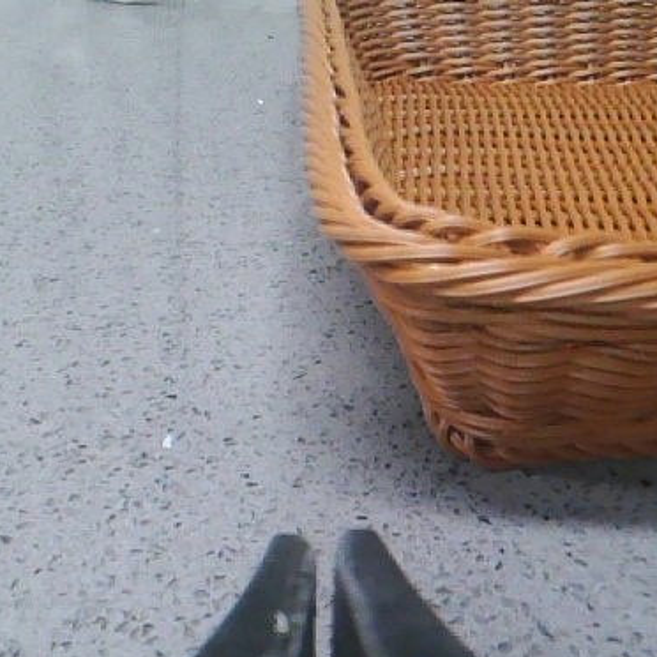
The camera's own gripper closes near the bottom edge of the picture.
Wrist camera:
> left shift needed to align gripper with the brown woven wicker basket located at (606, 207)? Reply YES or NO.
NO
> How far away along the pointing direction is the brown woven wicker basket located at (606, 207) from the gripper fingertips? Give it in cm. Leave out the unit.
21.7
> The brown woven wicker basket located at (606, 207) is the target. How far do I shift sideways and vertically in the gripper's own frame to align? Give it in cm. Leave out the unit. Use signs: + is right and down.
10.5, -2.3
